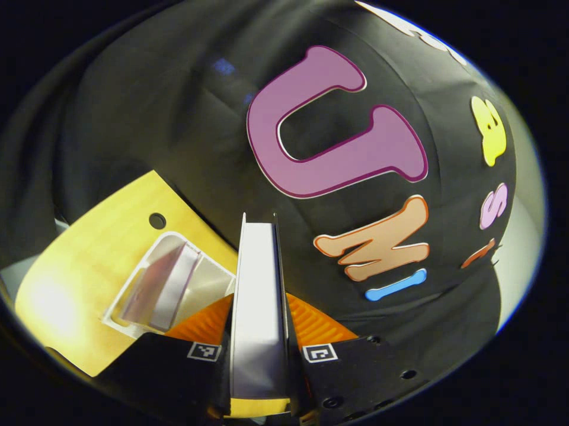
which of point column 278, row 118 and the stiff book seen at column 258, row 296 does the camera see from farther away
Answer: Point column 278, row 118
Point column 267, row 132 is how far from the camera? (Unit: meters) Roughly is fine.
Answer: About 0.33 meters
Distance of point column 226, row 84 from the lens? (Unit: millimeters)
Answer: About 271 millimeters
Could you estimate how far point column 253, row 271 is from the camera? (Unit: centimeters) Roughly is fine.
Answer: About 13 centimeters
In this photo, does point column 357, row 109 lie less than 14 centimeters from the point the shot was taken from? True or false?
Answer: False
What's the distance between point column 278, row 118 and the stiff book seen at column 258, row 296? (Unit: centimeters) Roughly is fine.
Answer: About 32 centimeters
